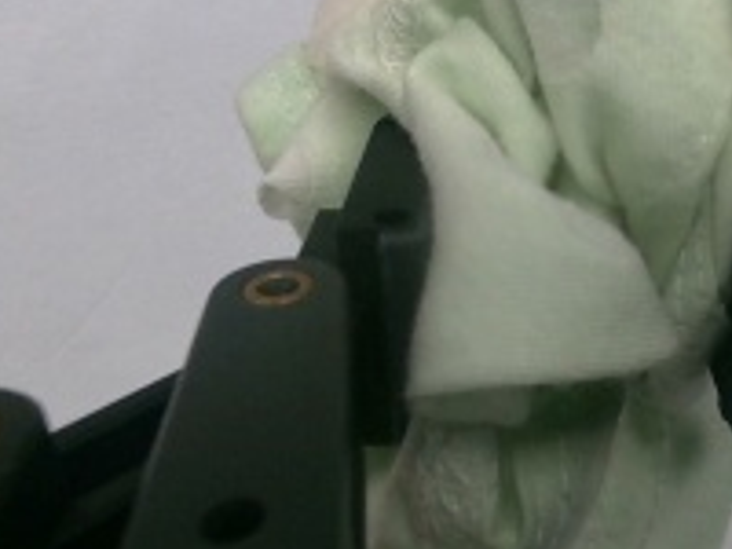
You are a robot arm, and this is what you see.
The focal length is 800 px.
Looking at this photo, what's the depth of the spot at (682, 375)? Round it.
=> About 4 inches.
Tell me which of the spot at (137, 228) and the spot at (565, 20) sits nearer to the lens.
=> The spot at (565, 20).
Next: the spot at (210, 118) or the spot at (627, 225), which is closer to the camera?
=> The spot at (627, 225).
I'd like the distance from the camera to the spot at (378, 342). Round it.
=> About 3 inches.
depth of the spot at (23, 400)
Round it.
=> About 3 inches.
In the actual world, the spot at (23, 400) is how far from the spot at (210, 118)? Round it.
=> About 6 inches.
